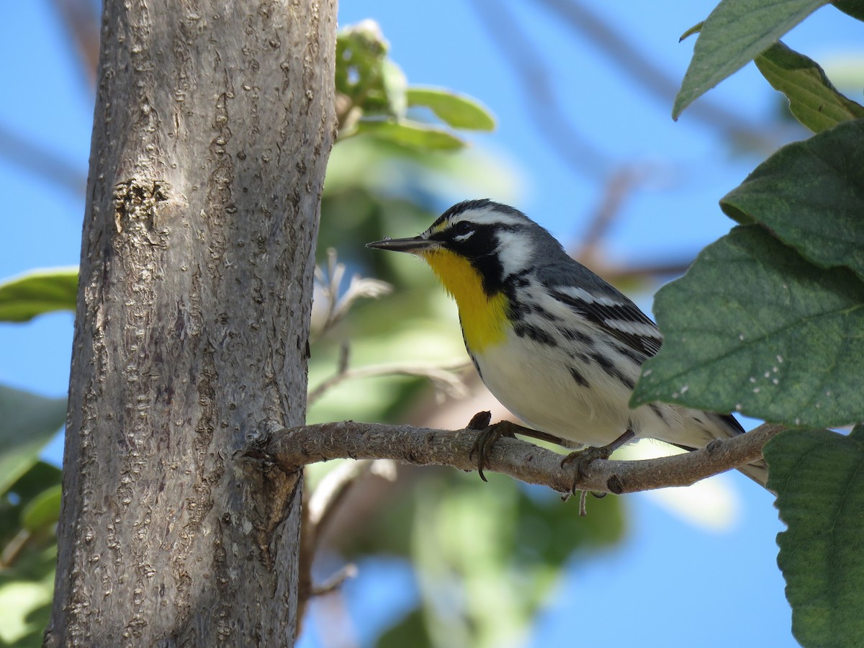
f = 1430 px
Which is further into the scene, the tree branch @ x=505, y=455 or the thin branch in background @ x=322, y=518?
(A) the thin branch in background
(B) the tree branch
A
The bird — depth?
(A) 43.5 centimeters
(B) 79.9 centimeters
A
